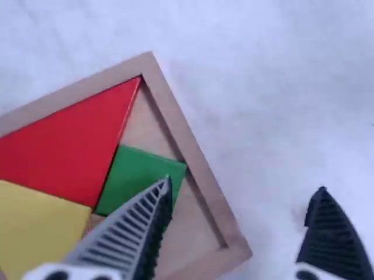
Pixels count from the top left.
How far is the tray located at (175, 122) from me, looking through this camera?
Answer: ~5.1 inches
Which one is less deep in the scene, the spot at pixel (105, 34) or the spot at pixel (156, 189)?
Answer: The spot at pixel (156, 189)
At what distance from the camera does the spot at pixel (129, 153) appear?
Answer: ~4.9 inches
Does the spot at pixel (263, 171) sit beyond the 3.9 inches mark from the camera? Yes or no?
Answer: Yes
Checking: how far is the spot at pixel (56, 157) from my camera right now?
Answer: ~4.8 inches
